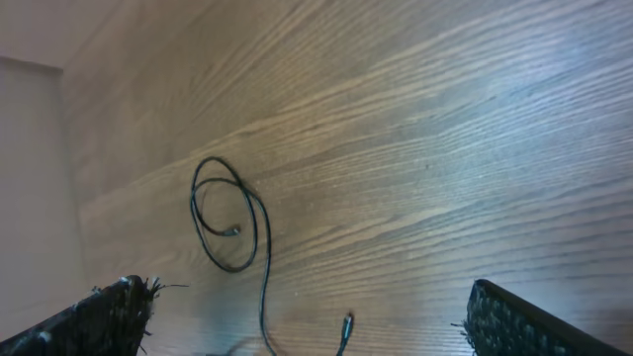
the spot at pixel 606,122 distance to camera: 24.2 centimeters.
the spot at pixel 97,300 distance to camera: 7.4 centimeters.
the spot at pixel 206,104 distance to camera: 52.1 centimeters.
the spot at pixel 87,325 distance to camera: 6.7 centimeters.
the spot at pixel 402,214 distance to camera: 34.1 centimeters.
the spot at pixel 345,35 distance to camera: 36.7 centimeters.
